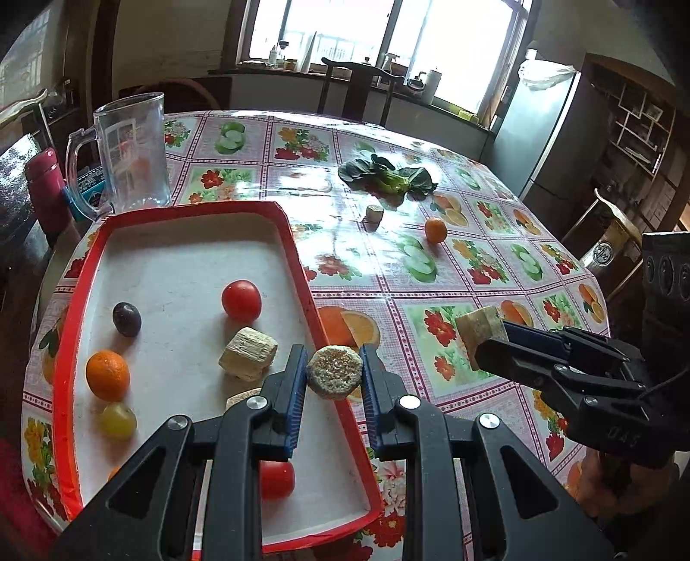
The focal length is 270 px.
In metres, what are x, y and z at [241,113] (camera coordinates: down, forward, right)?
(-0.318, 0.404, -0.169)

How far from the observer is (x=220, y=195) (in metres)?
0.318

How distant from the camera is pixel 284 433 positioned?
0.072m

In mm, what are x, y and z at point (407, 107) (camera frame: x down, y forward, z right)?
(-1079, 1325, 466)

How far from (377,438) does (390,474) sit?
4.77 inches

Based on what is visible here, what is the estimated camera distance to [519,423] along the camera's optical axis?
186mm

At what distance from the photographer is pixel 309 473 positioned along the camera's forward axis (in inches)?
5.52

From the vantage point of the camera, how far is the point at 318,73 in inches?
48.02

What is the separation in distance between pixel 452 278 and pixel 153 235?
35.2 centimetres

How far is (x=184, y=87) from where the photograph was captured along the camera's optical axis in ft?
3.511

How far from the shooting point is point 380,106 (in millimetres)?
1279

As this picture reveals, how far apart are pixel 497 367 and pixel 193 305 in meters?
0.223

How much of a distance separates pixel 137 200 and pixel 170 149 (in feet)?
0.495

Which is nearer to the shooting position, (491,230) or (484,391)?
(484,391)

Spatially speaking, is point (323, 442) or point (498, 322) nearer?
point (498, 322)

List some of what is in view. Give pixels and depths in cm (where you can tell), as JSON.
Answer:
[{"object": "leafy green vegetable", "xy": [388, 176], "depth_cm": 39.4}, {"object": "pink bottle", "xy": [43, 184]}, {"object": "green grape", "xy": [118, 420]}, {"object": "dark grape", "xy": [127, 319], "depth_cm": 15.8}, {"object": "red tray", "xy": [285, 244], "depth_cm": 25.7}, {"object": "chair", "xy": [357, 90], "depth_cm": 117.3}]

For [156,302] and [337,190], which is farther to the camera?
[337,190]

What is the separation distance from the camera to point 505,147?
132.2cm
